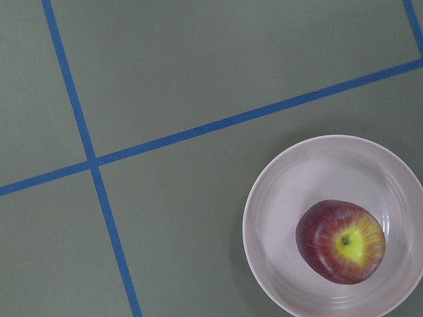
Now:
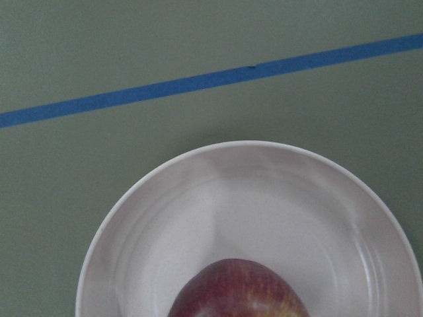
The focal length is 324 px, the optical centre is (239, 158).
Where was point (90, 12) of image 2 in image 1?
[236, 85]
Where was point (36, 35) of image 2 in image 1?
[208, 101]
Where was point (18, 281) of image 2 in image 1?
[216, 237]
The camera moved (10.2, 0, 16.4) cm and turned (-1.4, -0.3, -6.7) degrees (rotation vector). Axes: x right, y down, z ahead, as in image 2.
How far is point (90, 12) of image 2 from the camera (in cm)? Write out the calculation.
Same point in image 1: (236, 85)
Lens distortion: small
Corrected for the turn = (236, 85) rotated by (1.4, 0.3, 6.7) degrees = (247, 77)
Shift in x = 247 - 90 = 157 px
Pixels from centre = 247 - 239 = 8 px
Depth = (focal length × move right - pixels from centre × move ahead) / shift = (324 × 10.2 - 8 × 16.4) / 157 = (3304.8 - 131.2) / 157 = 3173.6 / 157 = 20.2 cm
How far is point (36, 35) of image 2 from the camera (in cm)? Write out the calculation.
Same point in image 1: (208, 101)
Lens distortion: small
Corrected for the turn = (208, 101) rotated by (1.4, 0.3, 6.7) degrees = (217, 90)
Shift in x = 217 - 36 = 181 px
Pixels from centre = 217 - 239 = -22 px
Depth = (focal length × move right - pixels from centre × move ahead) / shift = (324 × 10.2 - (-22) × 16.4) / 181 = (3304.8 - (-360.8)) / 181 = 3665.6 / 181 = 20.3 cm
